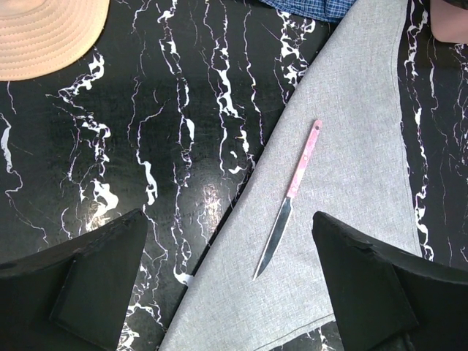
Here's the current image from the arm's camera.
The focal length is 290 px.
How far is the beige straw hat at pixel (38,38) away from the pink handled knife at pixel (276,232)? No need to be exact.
~351 millimeters.
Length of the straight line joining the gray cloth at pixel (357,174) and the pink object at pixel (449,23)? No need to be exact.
~275 millimeters.
